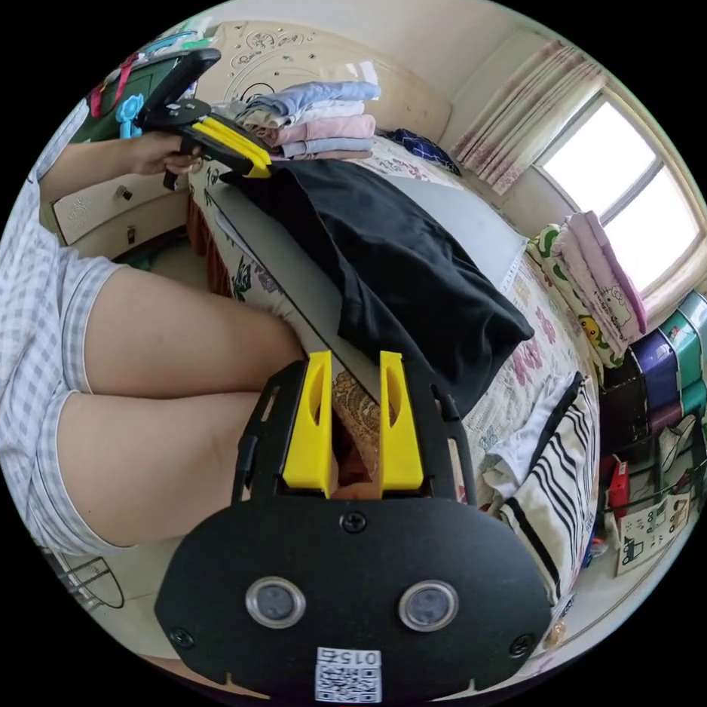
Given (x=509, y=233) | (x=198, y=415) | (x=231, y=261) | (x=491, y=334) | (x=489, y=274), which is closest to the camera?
(x=198, y=415)

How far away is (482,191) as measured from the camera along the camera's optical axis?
1.440 m

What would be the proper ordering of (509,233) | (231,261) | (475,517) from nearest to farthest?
(475,517)
(231,261)
(509,233)

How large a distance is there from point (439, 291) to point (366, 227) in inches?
6.92

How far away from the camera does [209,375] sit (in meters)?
0.207

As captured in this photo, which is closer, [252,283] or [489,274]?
[252,283]

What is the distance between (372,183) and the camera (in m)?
0.428

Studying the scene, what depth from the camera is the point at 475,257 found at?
491mm

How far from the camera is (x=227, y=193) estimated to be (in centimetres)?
26.8

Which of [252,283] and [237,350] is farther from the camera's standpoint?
[252,283]

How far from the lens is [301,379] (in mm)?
95

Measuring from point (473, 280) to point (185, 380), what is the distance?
19.63 inches

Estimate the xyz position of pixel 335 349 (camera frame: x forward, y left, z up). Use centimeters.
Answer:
(22.8, 2.0, 0.5)

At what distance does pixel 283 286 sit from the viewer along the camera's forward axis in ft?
0.770

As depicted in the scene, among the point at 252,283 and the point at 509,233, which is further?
the point at 509,233

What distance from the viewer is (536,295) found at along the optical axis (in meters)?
0.665

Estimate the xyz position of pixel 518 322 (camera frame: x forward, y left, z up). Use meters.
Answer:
(0.339, -0.324, 0.064)

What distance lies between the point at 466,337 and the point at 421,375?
207 mm

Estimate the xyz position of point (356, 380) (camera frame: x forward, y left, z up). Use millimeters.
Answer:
(228, -4, -29)

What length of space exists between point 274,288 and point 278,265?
0.157 ft

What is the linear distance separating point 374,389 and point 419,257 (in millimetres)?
189

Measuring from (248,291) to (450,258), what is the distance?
408 millimetres

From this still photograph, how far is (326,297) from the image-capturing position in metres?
0.248
